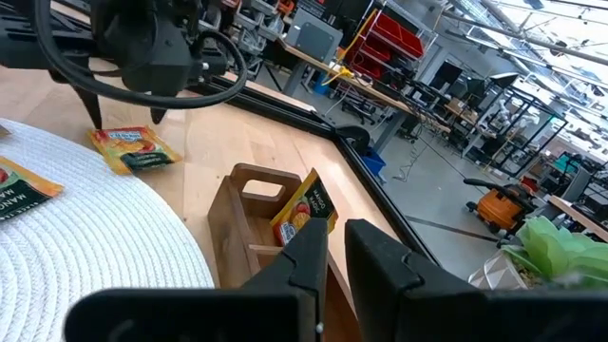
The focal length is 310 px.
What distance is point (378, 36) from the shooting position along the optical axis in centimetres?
385.0

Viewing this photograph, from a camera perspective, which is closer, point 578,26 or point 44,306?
point 44,306

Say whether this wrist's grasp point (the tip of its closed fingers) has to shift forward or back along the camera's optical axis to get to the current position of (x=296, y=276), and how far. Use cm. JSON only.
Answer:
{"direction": "back", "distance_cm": 4.7}

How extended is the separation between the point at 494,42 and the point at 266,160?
5.217m

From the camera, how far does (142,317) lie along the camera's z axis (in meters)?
0.035

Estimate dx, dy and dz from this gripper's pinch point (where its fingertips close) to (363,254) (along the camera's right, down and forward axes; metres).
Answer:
(0.005, 0.003, -0.028)

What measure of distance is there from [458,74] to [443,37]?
60.3cm

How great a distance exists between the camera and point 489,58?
4.429 m

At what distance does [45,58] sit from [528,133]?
5.281 m

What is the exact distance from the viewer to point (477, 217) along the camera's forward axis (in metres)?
3.479

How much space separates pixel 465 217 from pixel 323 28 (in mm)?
2527

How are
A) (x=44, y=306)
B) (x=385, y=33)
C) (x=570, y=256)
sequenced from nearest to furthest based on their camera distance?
(x=44, y=306)
(x=570, y=256)
(x=385, y=33)

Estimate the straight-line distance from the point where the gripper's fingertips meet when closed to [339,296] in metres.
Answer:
0.142

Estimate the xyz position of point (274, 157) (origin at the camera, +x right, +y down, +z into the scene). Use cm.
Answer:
(-4.7, -2.3, 45.4)

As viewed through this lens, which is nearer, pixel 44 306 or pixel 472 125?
pixel 44 306

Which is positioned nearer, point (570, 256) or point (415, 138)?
point (570, 256)

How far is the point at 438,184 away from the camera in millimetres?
3736

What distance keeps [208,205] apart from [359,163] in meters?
0.324

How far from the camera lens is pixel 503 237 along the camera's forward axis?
3.239m

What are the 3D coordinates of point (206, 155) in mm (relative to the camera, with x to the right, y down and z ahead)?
(-120, -21, 370)

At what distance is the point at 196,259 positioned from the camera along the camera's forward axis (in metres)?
0.242

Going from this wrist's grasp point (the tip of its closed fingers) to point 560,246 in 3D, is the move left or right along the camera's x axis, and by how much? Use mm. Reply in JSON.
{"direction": "right", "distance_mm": 164}

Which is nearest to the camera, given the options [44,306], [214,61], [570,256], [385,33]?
[44,306]

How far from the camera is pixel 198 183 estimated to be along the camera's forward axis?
12.61 inches

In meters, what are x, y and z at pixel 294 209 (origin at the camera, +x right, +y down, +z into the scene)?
(-0.011, 0.034, 0.287)

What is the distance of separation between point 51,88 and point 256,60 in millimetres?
1710

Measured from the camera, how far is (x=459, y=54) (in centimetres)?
449.9
